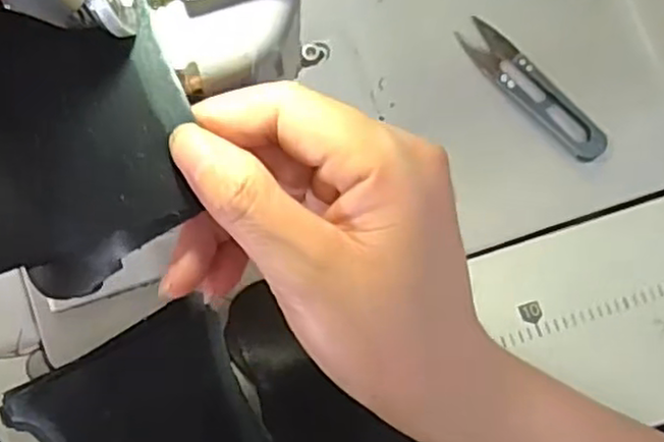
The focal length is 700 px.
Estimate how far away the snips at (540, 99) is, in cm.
38.9
